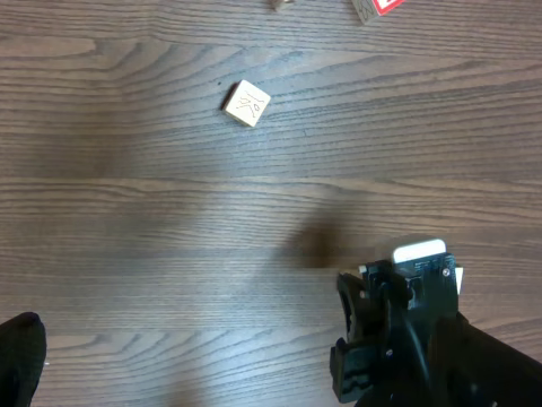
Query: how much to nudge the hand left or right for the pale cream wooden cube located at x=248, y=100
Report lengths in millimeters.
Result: 15 mm right, approximately.
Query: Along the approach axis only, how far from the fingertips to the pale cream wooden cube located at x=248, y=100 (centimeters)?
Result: 25.1 cm forward.
